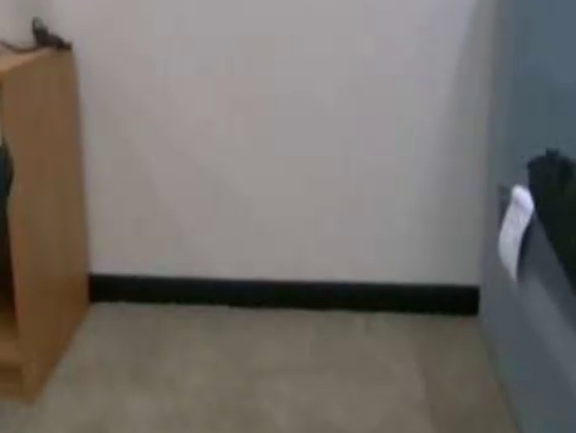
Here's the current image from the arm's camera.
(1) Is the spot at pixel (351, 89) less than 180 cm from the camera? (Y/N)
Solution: Y
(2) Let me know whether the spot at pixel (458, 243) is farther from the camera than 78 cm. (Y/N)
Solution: Y
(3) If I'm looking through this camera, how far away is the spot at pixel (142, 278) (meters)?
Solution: approximately 1.320 m
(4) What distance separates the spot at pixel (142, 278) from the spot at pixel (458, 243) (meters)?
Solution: approximately 0.665 m
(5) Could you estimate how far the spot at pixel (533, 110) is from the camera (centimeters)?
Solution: approximately 105.9 cm
